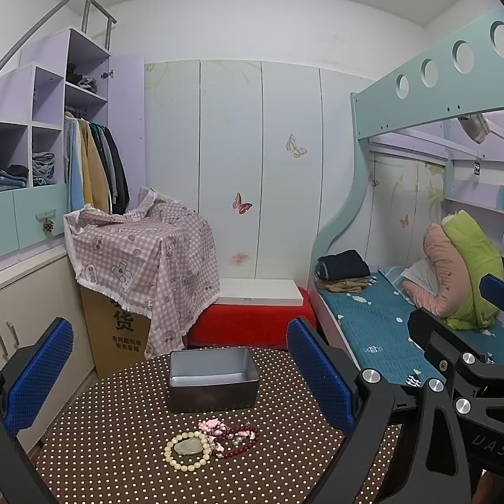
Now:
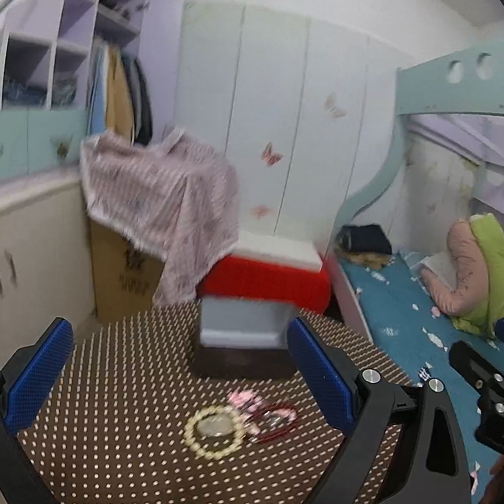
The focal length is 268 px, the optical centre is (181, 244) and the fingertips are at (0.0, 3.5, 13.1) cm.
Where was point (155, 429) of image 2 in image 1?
[142, 452]
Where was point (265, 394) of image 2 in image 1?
[229, 421]
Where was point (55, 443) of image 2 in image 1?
[52, 474]
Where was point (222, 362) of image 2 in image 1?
[193, 399]
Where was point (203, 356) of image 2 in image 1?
[176, 396]
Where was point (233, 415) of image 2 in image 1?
[202, 438]
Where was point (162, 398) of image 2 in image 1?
[145, 430]
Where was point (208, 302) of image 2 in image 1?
[176, 355]
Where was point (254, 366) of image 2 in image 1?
[221, 399]
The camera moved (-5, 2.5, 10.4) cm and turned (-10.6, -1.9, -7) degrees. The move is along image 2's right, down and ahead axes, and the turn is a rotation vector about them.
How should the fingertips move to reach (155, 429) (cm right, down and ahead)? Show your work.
Same point in image 1: (142, 452)
Lens distortion: too large to triangulate
Depth ≈ 24.7 cm
Right of the camera ≈ -2.9 cm
Down from the camera ≈ 20.6 cm
From the fingertips = (right, down, depth) - fingertips = (-2.9, 20.6, 24.7) - (0.0, 3.5, 13.1) = (-2.9, 17.1, 11.6) cm
Between the fingers? no
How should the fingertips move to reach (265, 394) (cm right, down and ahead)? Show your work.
Same point in image 1: (229, 421)
Lens distortion: too large to triangulate
Depth ≈ 29.8 cm
Right of the camera ≈ 10.9 cm
Down from the camera ≈ 19.5 cm
From the fingertips = (right, down, depth) - fingertips = (10.9, 19.5, 29.8) - (0.0, 3.5, 13.1) = (10.9, 16.0, 16.7) cm
Between the fingers? no
